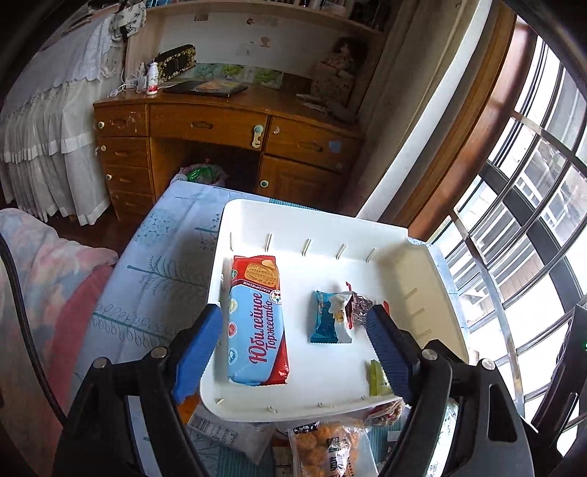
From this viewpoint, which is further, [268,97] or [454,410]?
[268,97]

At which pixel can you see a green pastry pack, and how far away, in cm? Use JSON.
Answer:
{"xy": [378, 378], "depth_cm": 24.7}

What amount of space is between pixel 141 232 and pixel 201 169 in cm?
96.0

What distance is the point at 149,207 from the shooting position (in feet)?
3.295

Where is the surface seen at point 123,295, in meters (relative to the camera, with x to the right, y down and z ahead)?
(-0.227, 0.063, 0.239)

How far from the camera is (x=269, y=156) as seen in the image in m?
0.805

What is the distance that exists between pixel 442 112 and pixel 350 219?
490 mm

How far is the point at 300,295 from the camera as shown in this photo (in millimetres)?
318

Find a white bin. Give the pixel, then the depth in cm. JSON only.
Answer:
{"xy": [437, 279], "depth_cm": 29.5}

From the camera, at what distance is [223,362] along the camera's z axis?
0.224 meters

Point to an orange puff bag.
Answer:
(327,448)

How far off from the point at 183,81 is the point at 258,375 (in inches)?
49.67

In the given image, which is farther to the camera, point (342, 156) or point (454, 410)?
point (342, 156)

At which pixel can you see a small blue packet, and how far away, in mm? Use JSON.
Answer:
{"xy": [328, 323], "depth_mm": 277}

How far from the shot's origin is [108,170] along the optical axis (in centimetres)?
81.0

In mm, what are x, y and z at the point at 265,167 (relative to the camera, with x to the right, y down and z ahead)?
(-103, -319, 840)

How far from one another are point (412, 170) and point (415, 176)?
2.4 centimetres

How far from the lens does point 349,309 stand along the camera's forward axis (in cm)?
29.3

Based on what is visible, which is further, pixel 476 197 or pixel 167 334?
pixel 476 197

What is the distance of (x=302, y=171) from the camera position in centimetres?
84.8

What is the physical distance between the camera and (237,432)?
0.548ft

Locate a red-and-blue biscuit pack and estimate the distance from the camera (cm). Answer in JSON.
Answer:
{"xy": [257, 319], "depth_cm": 23.3}

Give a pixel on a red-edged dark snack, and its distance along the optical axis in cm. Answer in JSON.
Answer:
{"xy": [358, 303], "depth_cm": 30.6}
